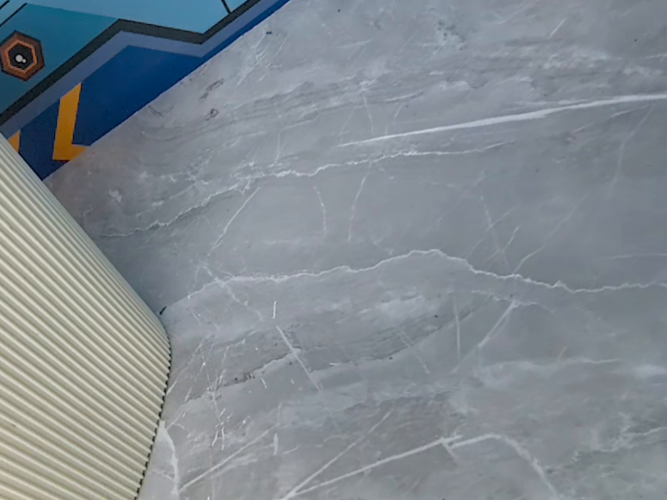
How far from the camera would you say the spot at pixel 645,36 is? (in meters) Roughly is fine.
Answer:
0.41m
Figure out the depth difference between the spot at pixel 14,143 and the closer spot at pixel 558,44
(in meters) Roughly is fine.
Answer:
0.13m
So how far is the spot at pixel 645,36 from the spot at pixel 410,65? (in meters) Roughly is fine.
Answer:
0.13m
